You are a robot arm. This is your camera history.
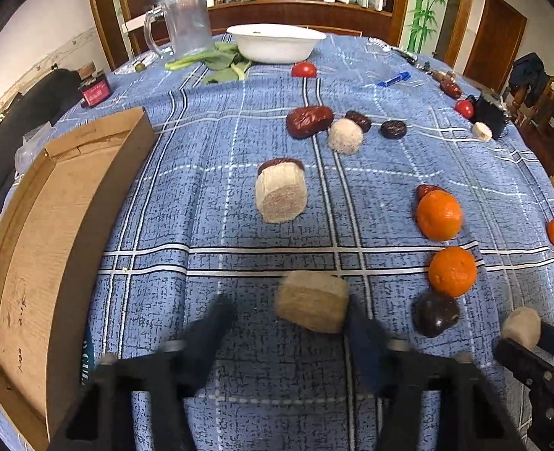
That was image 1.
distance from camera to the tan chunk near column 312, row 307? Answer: 3.9 inches, roughly.
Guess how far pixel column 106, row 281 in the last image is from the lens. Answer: I'd say 5.1 inches.
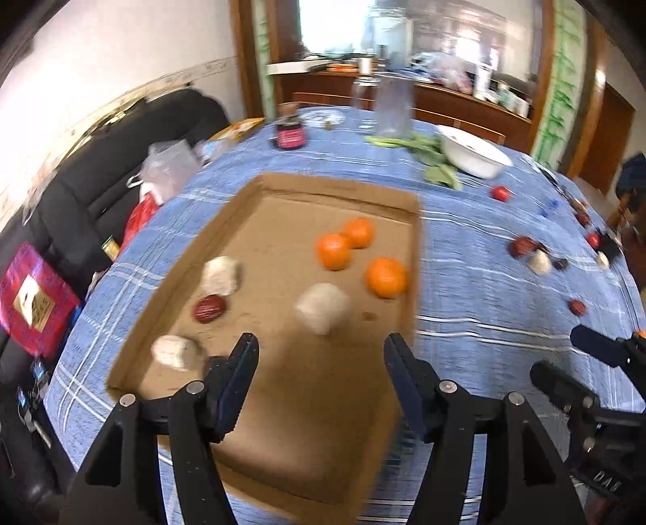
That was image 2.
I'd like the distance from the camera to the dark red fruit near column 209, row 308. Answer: The depth is 7.7 inches.
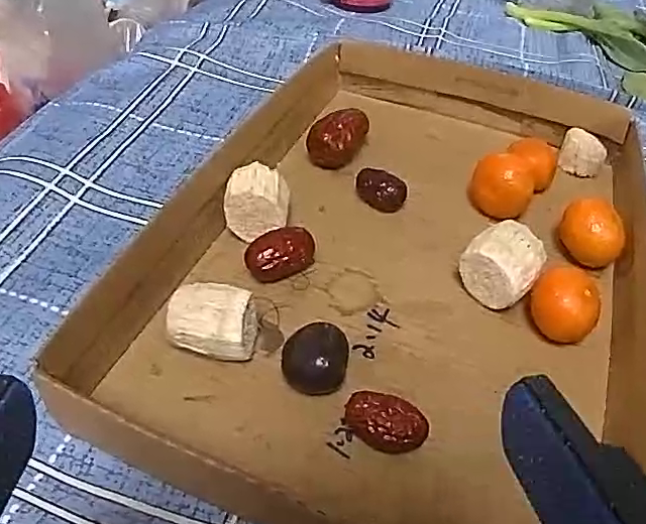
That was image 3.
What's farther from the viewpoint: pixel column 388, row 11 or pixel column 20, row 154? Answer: Pixel column 388, row 11, it's more distant.
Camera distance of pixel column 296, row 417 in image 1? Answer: The camera is 3.5 inches from pixel column 296, row 417 in image 1.
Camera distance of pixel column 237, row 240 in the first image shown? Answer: Estimated at 5.7 inches.
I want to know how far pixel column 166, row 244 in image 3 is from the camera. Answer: It's 10.2 inches away.
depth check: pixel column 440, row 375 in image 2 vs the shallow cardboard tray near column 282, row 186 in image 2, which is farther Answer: Probably the shallow cardboard tray near column 282, row 186 in image 2.
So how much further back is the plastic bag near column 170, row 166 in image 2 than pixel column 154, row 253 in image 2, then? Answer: The gap is 13.5 inches.
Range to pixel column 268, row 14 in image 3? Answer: I'd say 19.5 inches.
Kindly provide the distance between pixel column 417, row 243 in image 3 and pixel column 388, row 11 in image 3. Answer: About 13.0 inches apart.
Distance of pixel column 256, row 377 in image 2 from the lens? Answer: Looks like 6.8 inches.
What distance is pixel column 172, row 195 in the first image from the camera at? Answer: It's about 6.5 inches away.
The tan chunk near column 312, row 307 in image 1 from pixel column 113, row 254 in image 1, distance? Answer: It's about 5.7 inches.
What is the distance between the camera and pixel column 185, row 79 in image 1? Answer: Somewhere near 11.2 inches.
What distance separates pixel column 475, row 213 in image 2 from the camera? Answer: Looks like 11.6 inches.
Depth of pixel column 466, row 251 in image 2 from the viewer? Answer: I'd say 9.9 inches.
